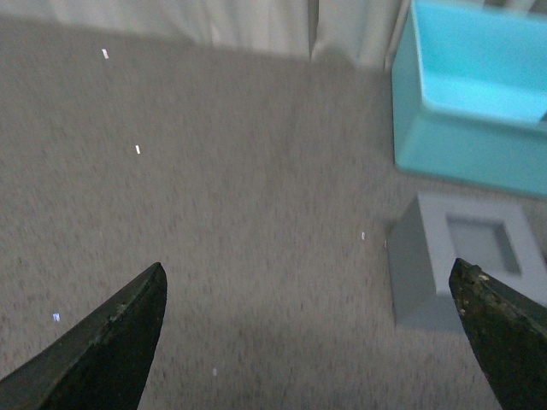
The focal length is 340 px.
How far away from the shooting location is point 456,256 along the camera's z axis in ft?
0.886

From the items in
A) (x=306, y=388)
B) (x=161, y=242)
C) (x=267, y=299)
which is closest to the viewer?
(x=306, y=388)

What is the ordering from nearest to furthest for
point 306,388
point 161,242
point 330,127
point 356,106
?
point 306,388
point 161,242
point 330,127
point 356,106

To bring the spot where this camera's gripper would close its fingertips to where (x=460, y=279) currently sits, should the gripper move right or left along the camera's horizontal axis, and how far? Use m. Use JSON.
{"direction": "right", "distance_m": 0.043}

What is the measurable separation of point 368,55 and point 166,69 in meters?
0.315

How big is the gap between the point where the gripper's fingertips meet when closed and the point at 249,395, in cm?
20.2

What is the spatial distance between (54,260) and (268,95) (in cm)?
33.4

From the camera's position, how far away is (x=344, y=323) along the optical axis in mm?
296

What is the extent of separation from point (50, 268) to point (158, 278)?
0.277 metres

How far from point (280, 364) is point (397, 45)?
47.2 centimetres

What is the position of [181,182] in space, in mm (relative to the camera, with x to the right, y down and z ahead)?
(-101, -31, 379)

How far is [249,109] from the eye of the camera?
0.460 meters

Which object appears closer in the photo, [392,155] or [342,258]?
[342,258]

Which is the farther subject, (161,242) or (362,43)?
(362,43)

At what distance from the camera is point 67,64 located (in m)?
0.498

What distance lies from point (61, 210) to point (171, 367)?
201 millimetres

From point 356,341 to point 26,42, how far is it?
24.88 inches

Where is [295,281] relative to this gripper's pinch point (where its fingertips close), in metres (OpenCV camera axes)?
(0.010, 0.048, 0.215)

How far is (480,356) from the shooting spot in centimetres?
8.9

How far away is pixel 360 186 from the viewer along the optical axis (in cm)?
38.9

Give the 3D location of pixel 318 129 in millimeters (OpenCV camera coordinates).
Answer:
(59, -105, 445)

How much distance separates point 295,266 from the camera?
326 millimetres

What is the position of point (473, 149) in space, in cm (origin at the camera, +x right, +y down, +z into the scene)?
(21.0, -6.3, 35.4)

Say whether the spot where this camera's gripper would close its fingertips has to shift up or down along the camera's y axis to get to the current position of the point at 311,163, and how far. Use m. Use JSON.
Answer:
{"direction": "up", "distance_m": 0.074}

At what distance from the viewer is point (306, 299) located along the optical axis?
1.008 ft

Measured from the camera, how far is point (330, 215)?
1.191 ft

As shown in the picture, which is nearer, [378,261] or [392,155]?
[378,261]
